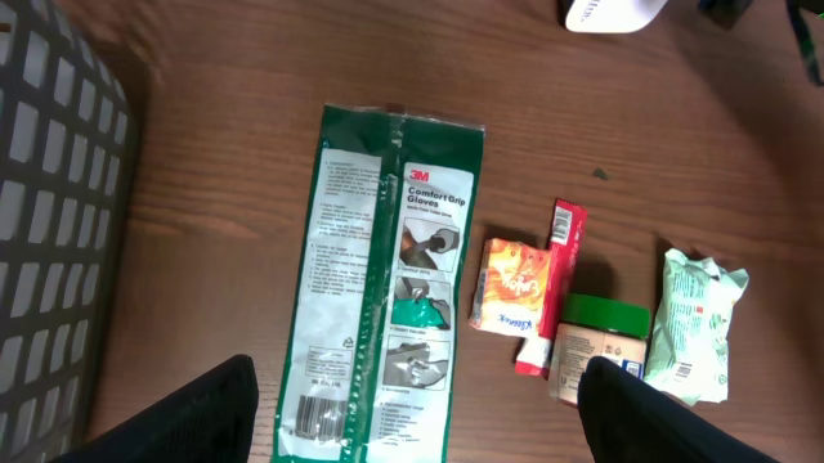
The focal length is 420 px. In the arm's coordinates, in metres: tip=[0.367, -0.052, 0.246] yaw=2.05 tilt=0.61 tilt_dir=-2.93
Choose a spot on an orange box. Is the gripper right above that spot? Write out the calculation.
Orange box: at (507, 308)
Spot straight below the gripper: (358, 314)
Error right in the image ≈ 0.117 m
Error up in the image ≈ 0.006 m
Image right, in the arm's axes = (cos(yaw), sin(yaw)) = (cos(2.05), sin(2.05)) = (-0.461, 0.887)
Image up, in the arm's axes = (-sin(yaw), cos(yaw)) = (-0.887, -0.461)
Move = error right × image right + error up × image up = 0.117 × (-0.461, 0.887) + 0.006 × (-0.887, -0.461) = (-0.059, 0.101) m
New position = tip + move = (0.367, -0.052) + (-0.059, 0.101) = (0.308, 0.049) m
Length of the move = √((-0.059)² + 0.101²) = 0.117 m
Lined up (within 0.02 m)? 0.117 ≥ 0.02, so no
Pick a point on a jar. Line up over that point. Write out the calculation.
Jar: at (605, 326)
Spot straight below the gripper: (358, 314)
Error right in the image ≈ 0.180 m
Error up in the image ≈ -0.005 m
Image right, in the arm's axes = (cos(yaw), sin(yaw)) = (cos(2.05), sin(2.05)) = (-0.461, 0.887)
Image up, in the arm's axes = (-sin(yaw), cos(yaw)) = (-0.887, -0.461)
Move = error right × image right + error up × image up = 0.180 × (-0.461, 0.887) + (-0.005) × (-0.887, -0.461) = (-0.079, 0.162) m
New position = tip + move = (0.367, -0.052) + (-0.079, 0.162) = (0.288, 0.110) m
Length of the move = √((-0.079)² + 0.162²) = 0.180 m
Lined up before moving (within 0.02 m)? 0.180 ≥ 0.02, so no
